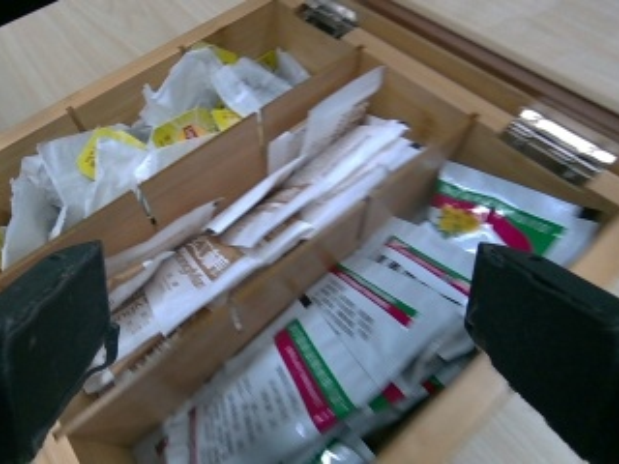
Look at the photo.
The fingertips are 0.118 metres off the table.
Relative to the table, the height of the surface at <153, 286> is 0.037 metres.
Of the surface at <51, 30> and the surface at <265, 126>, the surface at <51, 30> is lower.
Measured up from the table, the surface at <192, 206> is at 0.045 metres.
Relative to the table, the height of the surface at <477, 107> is 0.075 metres.
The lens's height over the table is 0.219 metres.
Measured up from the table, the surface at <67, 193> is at 0.053 metres.
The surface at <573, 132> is 0.082 metres above the table.
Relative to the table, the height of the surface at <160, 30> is 0.000 metres.
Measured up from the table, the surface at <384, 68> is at 0.072 metres.
